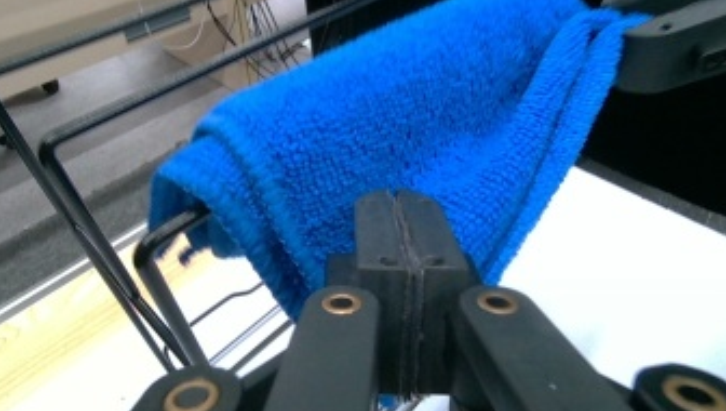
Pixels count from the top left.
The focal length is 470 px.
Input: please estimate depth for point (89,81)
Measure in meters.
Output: 1.768 meters.
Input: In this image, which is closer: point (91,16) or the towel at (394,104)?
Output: The towel at (394,104).
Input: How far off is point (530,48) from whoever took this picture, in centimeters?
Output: 15.2 centimeters.
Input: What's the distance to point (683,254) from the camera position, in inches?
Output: 17.3 inches.
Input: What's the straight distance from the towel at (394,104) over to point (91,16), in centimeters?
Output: 135.8 centimeters.
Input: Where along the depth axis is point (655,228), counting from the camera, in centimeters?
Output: 46.3 centimeters.
